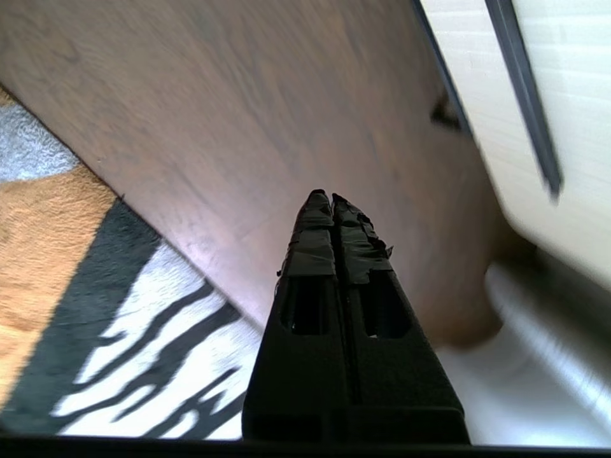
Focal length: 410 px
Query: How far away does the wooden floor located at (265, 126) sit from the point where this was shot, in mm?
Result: 585 millimetres
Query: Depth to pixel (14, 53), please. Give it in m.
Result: 0.466 metres
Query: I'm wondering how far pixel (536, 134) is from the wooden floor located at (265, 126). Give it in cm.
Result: 34.6 centimetres
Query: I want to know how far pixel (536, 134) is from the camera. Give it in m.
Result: 0.369 metres
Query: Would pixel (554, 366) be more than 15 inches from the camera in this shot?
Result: yes
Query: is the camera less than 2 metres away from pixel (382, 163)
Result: yes
